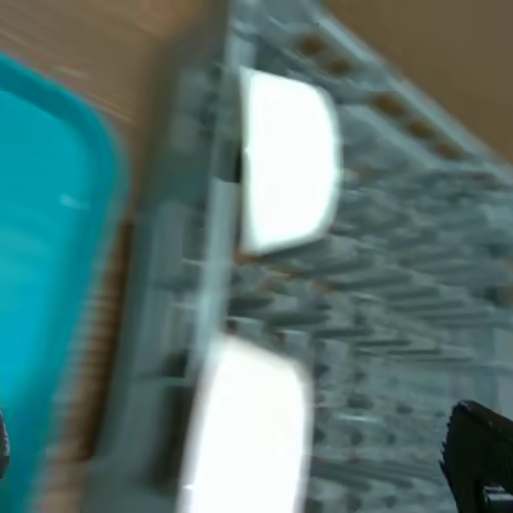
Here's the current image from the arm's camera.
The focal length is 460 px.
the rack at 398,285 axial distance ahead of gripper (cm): 33
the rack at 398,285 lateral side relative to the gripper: right
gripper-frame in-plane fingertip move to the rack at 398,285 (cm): right 17 / down 15
